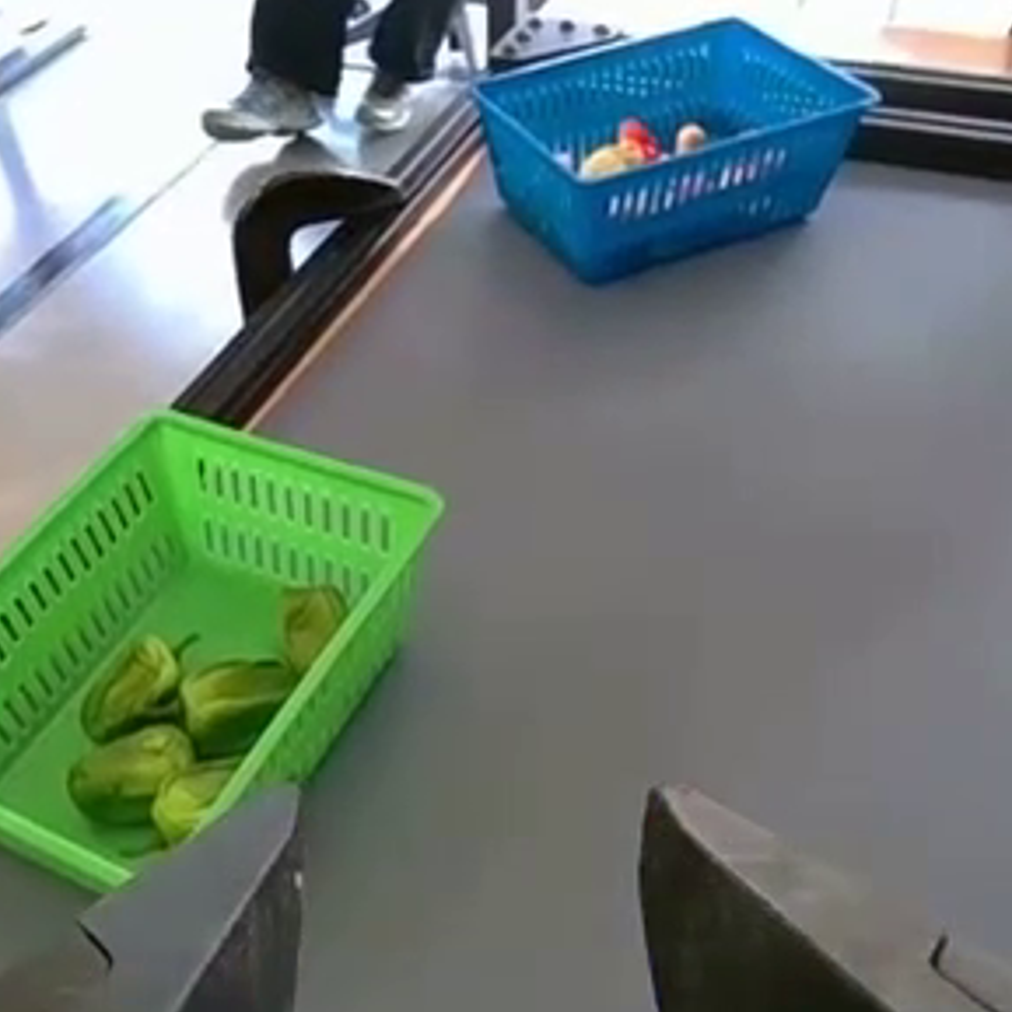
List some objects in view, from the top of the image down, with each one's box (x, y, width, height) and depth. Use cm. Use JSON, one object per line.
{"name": "blue plastic basket", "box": [476, 18, 403, 266], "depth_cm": 54.8}
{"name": "green pepper", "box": [280, 585, 67, 91], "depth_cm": 36.6}
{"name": "green pepper", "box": [81, 634, 108, 108], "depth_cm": 35.1}
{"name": "green pepper", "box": [179, 662, 119, 94], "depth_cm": 34.2}
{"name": "green pepper", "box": [67, 725, 129, 101], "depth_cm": 33.5}

